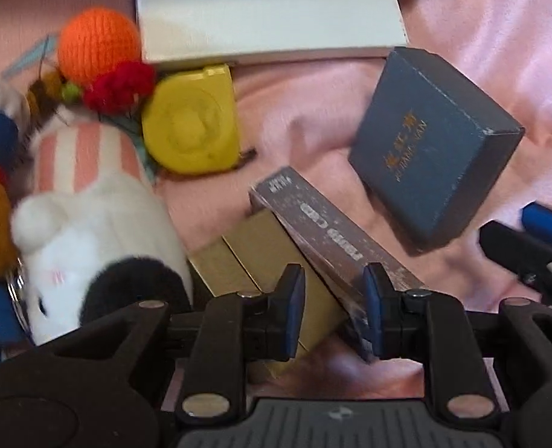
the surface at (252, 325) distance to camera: 10.5 cm
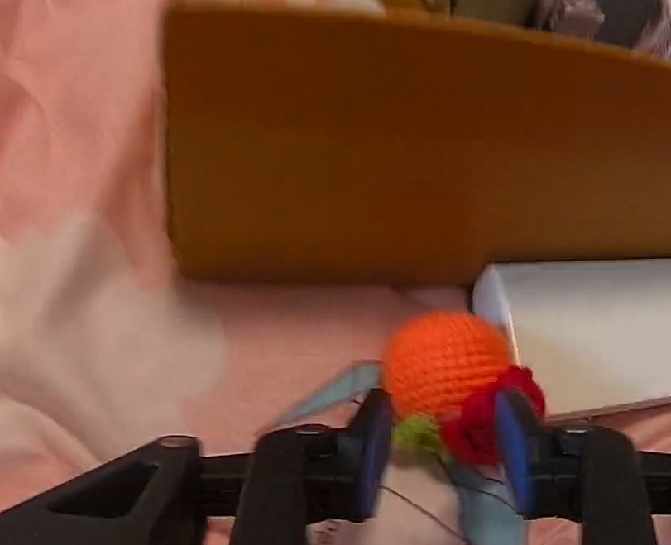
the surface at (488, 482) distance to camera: 19.9 cm
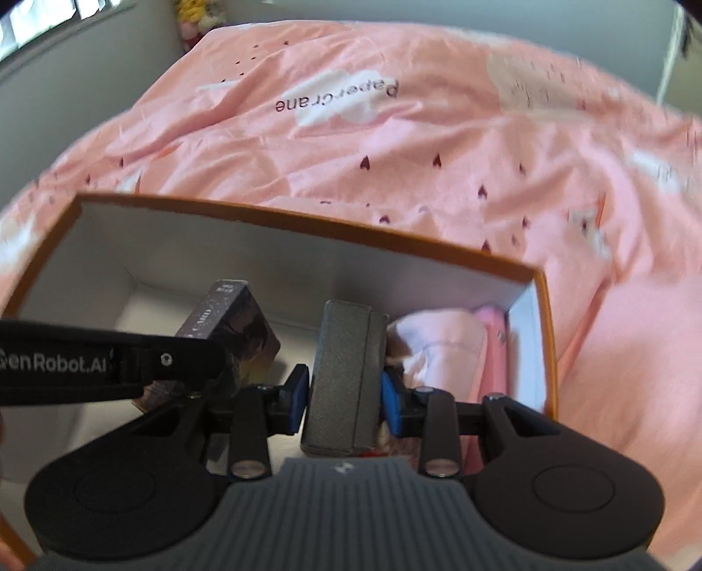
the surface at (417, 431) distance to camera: 9.4 cm
